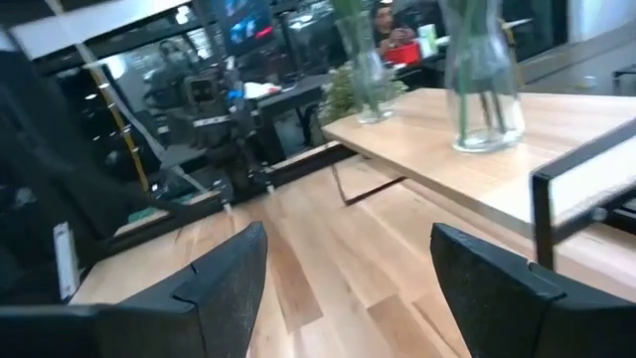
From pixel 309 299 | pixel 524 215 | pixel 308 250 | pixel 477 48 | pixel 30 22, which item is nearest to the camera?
pixel 524 215

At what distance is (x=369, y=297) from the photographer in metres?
0.364

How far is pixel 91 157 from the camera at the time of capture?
3026mm

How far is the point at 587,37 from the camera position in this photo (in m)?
4.039

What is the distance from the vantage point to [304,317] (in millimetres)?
366

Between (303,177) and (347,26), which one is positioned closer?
(347,26)

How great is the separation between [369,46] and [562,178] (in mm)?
328

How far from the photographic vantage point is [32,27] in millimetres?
2893

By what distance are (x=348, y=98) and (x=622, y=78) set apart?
127.38 inches

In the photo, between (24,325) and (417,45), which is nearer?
(24,325)

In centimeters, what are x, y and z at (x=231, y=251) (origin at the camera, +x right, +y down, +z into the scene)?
(-2.4, 1.8, 8.2)

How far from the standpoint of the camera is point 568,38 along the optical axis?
4163mm

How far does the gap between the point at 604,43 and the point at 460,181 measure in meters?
5.027

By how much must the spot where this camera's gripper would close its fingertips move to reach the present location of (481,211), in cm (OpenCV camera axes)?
(9.3, 0.3, 10.3)

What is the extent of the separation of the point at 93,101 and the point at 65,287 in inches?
129.59

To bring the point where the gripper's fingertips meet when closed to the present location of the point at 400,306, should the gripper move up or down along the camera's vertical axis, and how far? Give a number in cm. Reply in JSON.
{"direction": "down", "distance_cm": 11.7}

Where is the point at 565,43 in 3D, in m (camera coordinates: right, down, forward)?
(3.189, -1.787, 4.201)

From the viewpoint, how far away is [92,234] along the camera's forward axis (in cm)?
70.2

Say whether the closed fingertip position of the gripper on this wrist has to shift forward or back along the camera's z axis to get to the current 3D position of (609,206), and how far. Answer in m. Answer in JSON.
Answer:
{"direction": "forward", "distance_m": 0.064}

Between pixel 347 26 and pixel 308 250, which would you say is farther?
pixel 308 250

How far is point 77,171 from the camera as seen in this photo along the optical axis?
0.658 metres

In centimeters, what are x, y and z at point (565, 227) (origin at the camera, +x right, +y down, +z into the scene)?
(12.7, 2.6, 16.7)

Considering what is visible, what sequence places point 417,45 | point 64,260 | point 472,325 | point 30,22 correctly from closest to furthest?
point 472,325 → point 64,260 → point 417,45 → point 30,22

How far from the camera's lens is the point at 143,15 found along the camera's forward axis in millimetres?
3134

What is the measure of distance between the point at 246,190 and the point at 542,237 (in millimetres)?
659

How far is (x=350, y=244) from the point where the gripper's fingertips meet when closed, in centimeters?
37.1

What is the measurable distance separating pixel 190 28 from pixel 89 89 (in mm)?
1160
